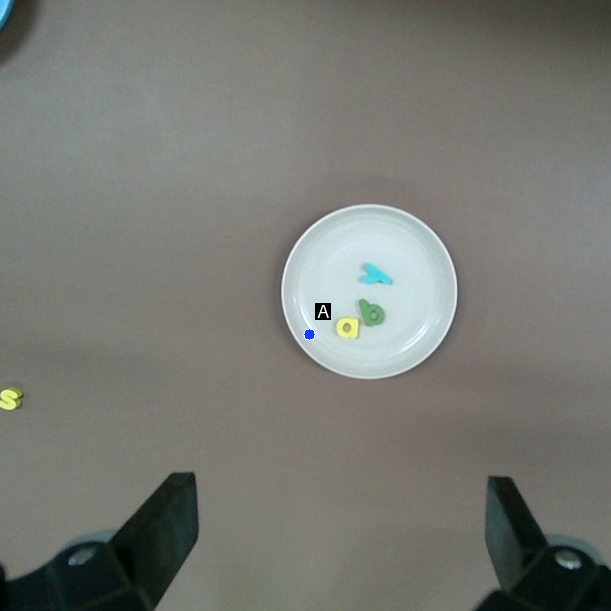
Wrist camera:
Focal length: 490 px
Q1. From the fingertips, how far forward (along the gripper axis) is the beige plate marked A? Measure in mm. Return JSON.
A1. {"result_mm": 408}

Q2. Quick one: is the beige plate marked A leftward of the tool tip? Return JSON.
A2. {"result": true}

